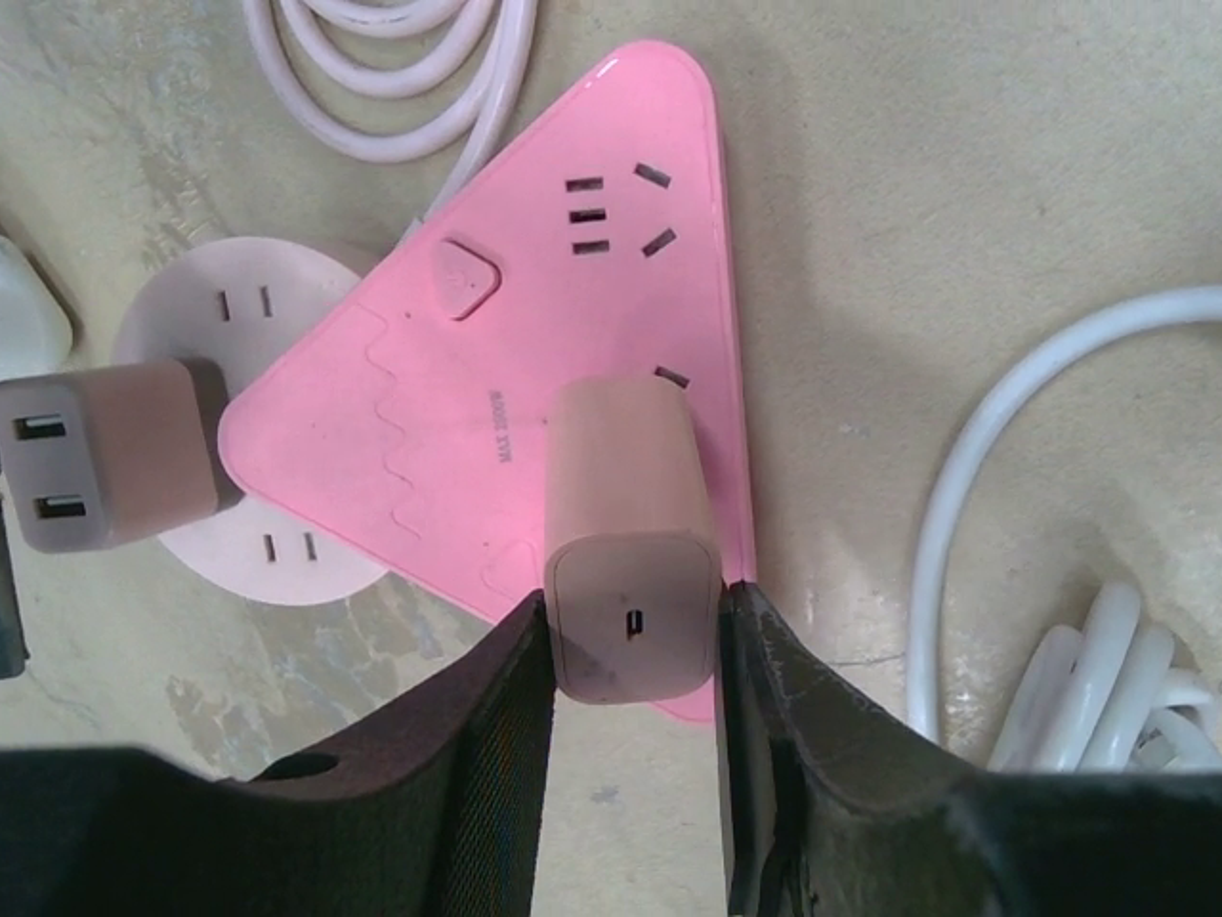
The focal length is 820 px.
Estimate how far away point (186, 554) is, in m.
0.230
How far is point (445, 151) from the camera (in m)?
0.223
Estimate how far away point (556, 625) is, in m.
0.129
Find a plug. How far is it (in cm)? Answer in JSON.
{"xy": [105, 430], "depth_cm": 18.3}
